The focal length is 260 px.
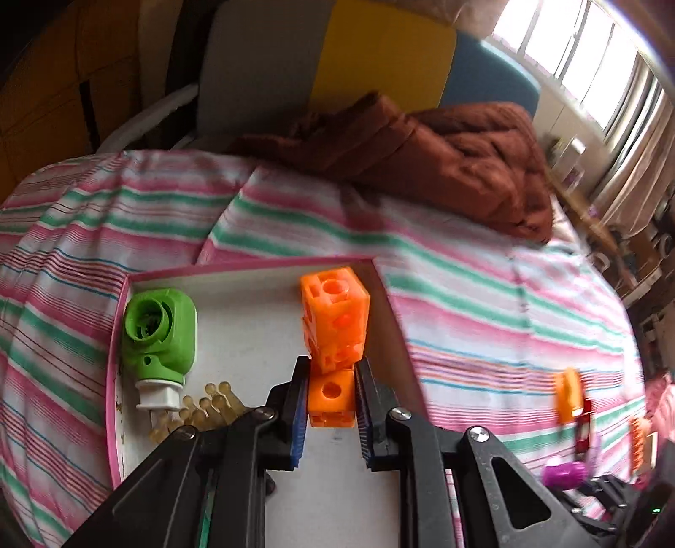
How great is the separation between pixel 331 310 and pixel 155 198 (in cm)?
26.6

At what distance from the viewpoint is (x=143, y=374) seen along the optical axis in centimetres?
10.8

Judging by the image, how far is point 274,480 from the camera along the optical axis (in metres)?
0.122

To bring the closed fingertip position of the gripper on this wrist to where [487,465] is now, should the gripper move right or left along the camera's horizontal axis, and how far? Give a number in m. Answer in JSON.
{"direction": "right", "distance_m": 0.041}

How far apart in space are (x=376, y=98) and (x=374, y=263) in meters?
0.174

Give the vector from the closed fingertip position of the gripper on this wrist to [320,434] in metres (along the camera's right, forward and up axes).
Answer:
(-0.007, 0.012, -0.051)

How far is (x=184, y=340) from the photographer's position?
0.427 ft

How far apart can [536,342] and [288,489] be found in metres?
0.289

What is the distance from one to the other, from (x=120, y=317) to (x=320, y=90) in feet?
2.500

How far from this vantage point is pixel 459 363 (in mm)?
191

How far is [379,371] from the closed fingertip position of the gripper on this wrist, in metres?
0.057

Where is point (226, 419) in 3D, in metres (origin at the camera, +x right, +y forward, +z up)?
(-0.049, 0.103, -0.058)

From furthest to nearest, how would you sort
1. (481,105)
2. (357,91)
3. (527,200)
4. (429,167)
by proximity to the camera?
(357,91), (481,105), (527,200), (429,167)

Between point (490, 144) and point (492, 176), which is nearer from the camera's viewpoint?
point (492, 176)

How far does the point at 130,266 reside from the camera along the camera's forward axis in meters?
0.177

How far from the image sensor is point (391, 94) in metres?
0.574

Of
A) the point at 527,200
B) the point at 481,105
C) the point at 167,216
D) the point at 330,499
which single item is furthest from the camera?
the point at 481,105

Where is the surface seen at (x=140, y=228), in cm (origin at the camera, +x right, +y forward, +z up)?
(-19.1, 20.1, 6.6)

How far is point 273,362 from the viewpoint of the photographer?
0.162 meters

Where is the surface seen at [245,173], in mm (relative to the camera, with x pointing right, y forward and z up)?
(-97, 258, 137)

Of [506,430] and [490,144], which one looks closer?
[506,430]

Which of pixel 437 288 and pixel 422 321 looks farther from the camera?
pixel 437 288

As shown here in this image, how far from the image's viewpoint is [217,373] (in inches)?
5.89

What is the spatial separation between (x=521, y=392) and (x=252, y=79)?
92.0cm

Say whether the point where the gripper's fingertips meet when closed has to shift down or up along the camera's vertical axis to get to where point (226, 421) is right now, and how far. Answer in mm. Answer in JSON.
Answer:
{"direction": "down", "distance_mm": 24}

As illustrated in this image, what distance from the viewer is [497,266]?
10.79 inches

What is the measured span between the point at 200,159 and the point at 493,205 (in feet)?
1.254
